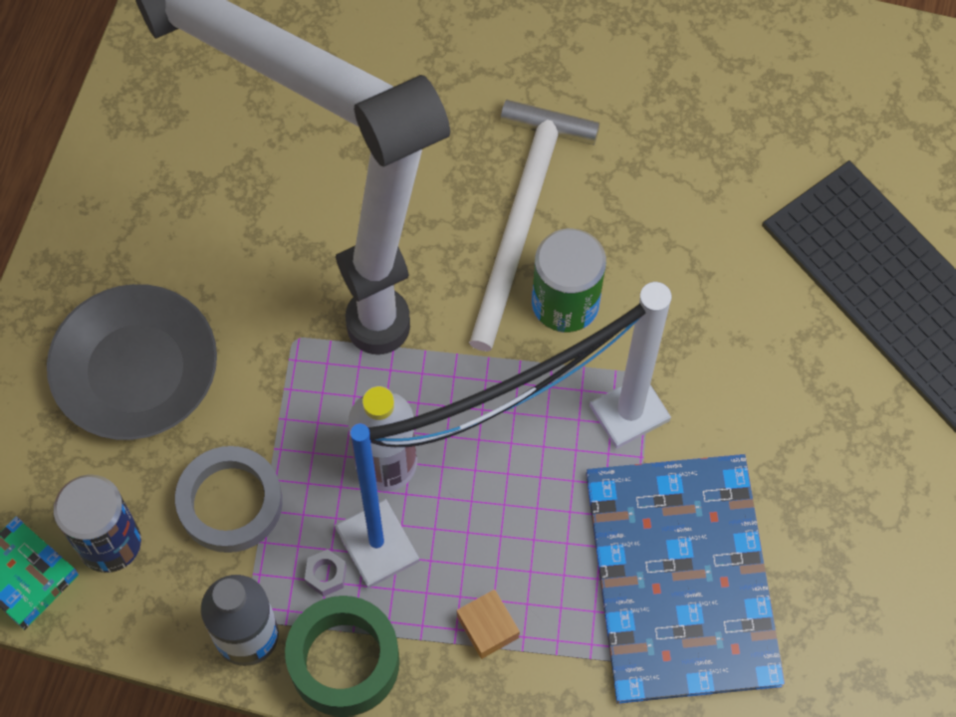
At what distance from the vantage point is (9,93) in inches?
120.98

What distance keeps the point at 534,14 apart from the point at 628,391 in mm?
533

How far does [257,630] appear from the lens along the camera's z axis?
170.3cm

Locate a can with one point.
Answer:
[98, 523]

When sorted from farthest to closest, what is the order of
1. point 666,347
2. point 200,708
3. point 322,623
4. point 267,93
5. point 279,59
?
point 200,708 → point 267,93 → point 666,347 → point 322,623 → point 279,59

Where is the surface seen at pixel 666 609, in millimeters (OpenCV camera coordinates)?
(190, 253, 1801)

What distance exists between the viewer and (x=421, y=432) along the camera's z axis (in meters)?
1.89

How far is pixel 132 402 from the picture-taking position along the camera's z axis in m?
1.90

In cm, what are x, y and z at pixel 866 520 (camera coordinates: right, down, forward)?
(40.4, 16.8, 185.9)

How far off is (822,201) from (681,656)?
546 millimetres

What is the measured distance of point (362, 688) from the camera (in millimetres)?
1735

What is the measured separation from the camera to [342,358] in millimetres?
1926

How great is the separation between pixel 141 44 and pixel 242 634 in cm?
75.9

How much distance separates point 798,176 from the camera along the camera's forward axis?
2.02 m

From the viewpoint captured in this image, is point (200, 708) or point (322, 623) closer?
point (322, 623)

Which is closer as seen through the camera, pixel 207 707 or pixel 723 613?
pixel 723 613

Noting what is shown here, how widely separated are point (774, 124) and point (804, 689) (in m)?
0.65

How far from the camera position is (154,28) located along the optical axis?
1.57 m
